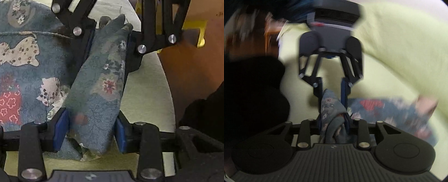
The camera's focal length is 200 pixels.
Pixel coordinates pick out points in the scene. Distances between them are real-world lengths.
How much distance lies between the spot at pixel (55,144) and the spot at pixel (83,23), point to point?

0.100 m

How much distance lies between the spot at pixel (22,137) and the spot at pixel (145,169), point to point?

0.055 m

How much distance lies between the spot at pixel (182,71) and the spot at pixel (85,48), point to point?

0.671 m

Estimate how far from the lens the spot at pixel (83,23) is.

0.156 m

